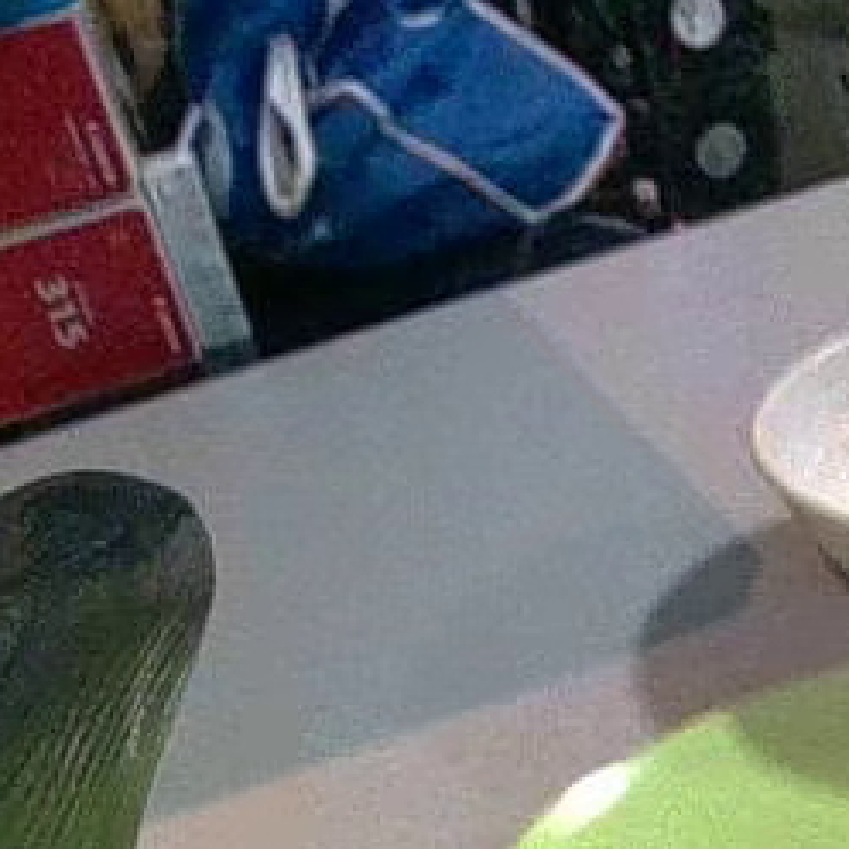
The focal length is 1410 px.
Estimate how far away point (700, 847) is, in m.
0.355
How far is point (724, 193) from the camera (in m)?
1.157
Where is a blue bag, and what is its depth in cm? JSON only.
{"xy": [385, 121], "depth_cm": 87.2}
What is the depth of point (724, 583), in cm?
47.0
